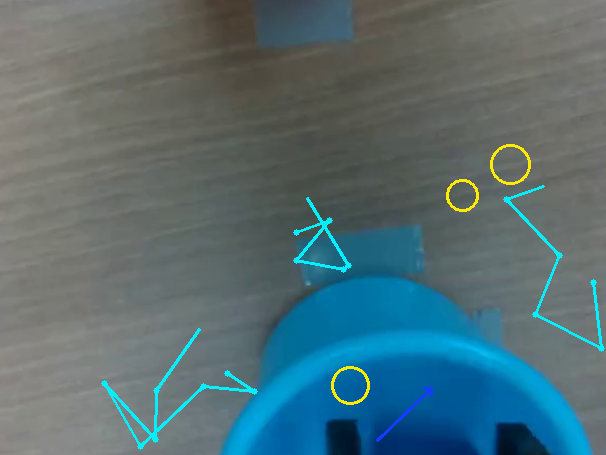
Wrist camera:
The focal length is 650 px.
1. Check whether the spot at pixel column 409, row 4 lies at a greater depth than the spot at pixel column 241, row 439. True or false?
true
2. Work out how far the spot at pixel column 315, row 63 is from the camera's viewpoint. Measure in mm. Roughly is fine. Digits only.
215
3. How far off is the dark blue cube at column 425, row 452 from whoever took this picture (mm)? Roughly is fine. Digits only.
237
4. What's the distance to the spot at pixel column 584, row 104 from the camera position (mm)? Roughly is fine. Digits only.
219
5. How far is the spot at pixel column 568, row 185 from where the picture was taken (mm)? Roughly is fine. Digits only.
226
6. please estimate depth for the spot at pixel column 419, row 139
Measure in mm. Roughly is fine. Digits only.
222
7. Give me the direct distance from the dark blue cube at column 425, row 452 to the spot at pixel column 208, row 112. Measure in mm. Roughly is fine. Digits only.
143
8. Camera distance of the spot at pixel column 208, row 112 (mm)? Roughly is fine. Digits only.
219
